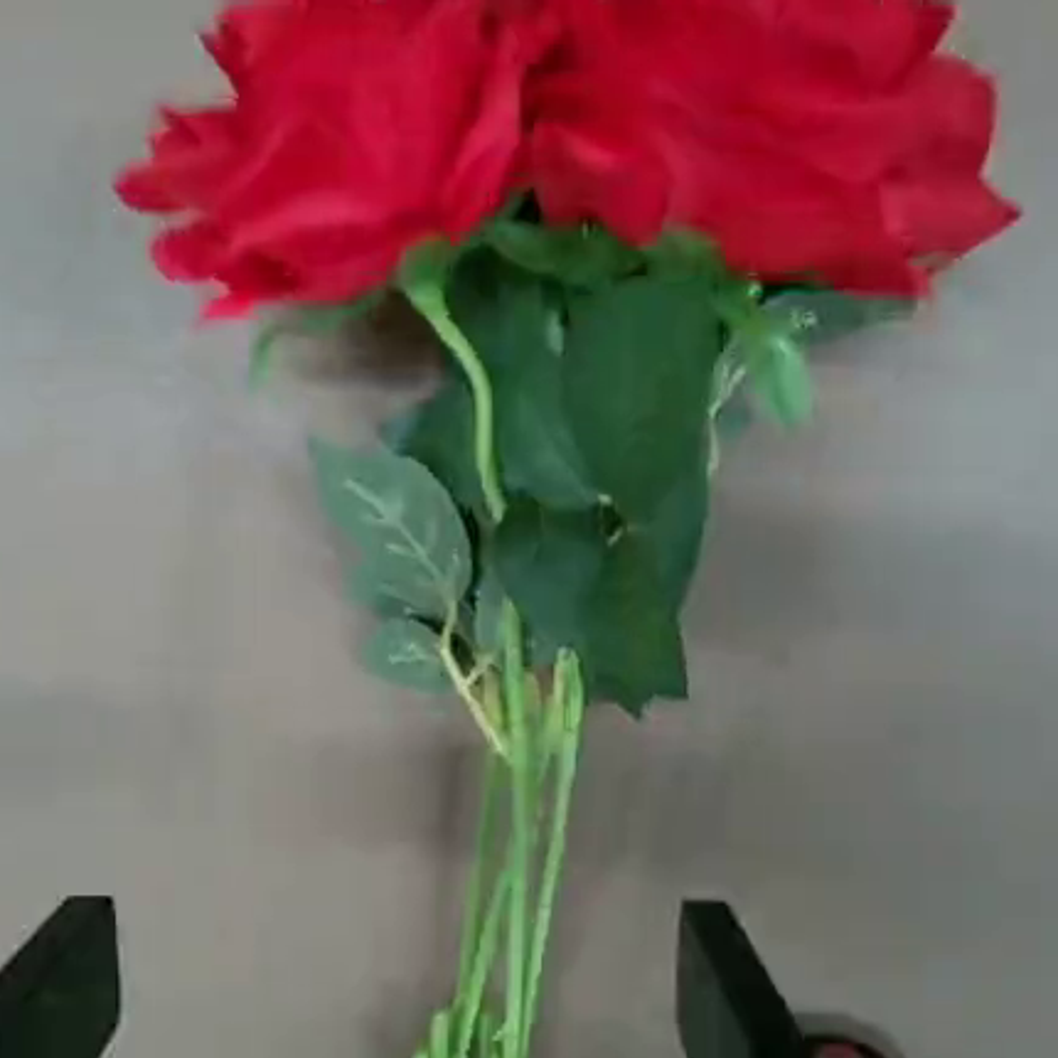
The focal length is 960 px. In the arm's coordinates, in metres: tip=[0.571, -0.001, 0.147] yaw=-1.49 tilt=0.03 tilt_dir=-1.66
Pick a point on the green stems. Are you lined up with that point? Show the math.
Green stems: pixel (503, 987)
Spot straight below the gripper: (421, 704)
Offset right in the image ≈ 0.026 m
Offset up in the image ≈ -0.091 m
Image right, in the arm's axes = (cos(yaw), sin(yaw)) = (cos(-1.49), sin(-1.49)) = (0.081, -0.997)
Image up, in the arm's axes = (-sin(yaw), cos(yaw)) = (0.997, 0.081)
Move = offset right × image right + offset up × image up = 0.026 × (0.081, -0.997) + (-0.091) × (0.997, 0.081) = (-0.089, -0.033) m
Goal = tip + move = (0.571, -0.001) + (-0.089, -0.033) = (0.482, -0.034) m
Length of the move = √((-0.089)² + (-0.033)²) = 0.095 m
Lined up (within 0.02 m)? 0.095 ≥ 0.02, so no
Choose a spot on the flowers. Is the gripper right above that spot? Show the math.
Flowers: pixel (564, 148)
Spot straight below the gripper: (421, 704)
Offset right in the image ≈ 0.030 m
Offset up in the image ≈ 0.131 m
Image right, in the arm's axes = (cos(yaw), sin(yaw)) = (cos(-1.49), sin(-1.49)) = (0.081, -0.997)
Image up, in the arm's axes = (-sin(yaw), cos(yaw)) = (0.997, 0.081)
Move = offset right × image right + offset up × image up = 0.030 × (0.081, -0.997) + 0.131 × (0.997, 0.081) = (0.133, -0.019) m
Goal = tip + move = (0.571, -0.001) + (0.133, -0.019) = (0.704, -0.020) m
Length of the move = √(0.133² + (-0.019)²) = 0.134 m
Lined up (within 0.02 m)? 0.134 ≥ 0.02, so no
